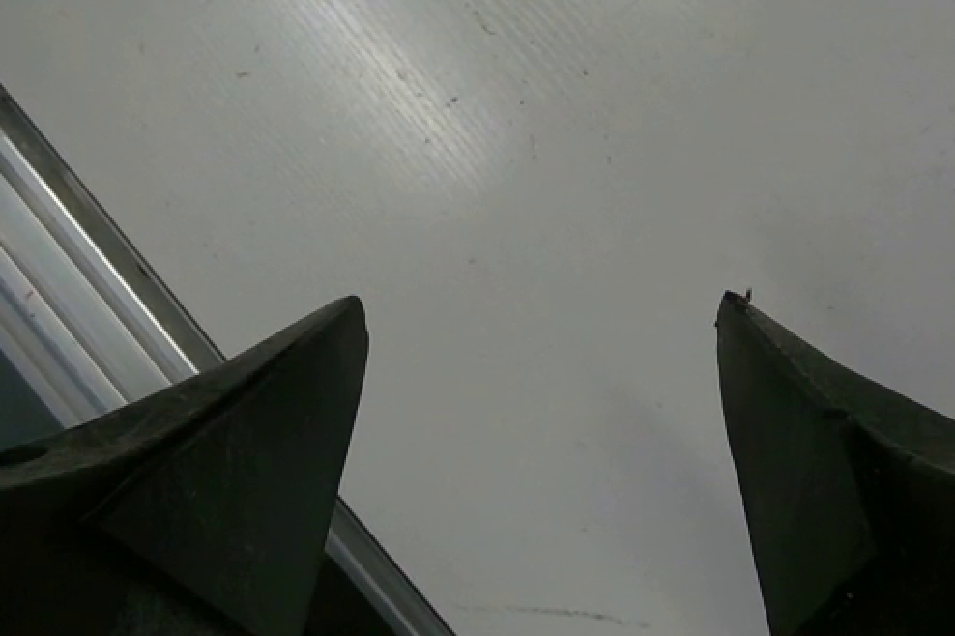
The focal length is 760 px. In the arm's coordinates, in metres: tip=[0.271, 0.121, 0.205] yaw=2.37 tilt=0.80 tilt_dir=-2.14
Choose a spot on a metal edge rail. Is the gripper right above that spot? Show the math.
Metal edge rail: pixel (28, 248)
Spot straight below the gripper: (645, 220)
Offset right in the picture ≈ -0.332 m
Offset up in the picture ≈ -0.022 m
Picture right, in the arm's axes = (cos(yaw), sin(yaw)) = (cos(2.37), sin(2.37)) = (-0.717, 0.697)
Picture up, in the arm's axes = (-sin(yaw), cos(yaw)) = (-0.697, -0.717)
Move = offset right * picture right + offset up * picture up = -0.332 * (-0.717, 0.697) + (-0.022) * (-0.697, -0.717) = (0.253, -0.216) m
Goal = tip + move = (0.271, 0.121) + (0.253, -0.216) = (0.524, -0.095) m
Distance to move = sqrt(0.253^2 + (-0.216)^2) = 0.333 m
Lined up (within 0.02 m)? 0.333 >= 0.02, so no
